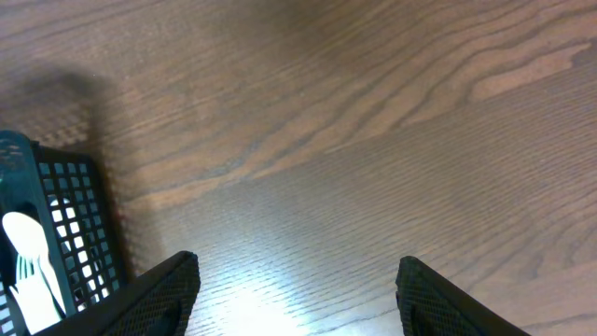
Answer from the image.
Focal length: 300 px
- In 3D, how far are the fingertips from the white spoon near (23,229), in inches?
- 13 inches
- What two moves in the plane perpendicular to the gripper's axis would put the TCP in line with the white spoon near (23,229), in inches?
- left by 10 inches / down by 4 inches
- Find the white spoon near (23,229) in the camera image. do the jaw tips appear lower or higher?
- lower
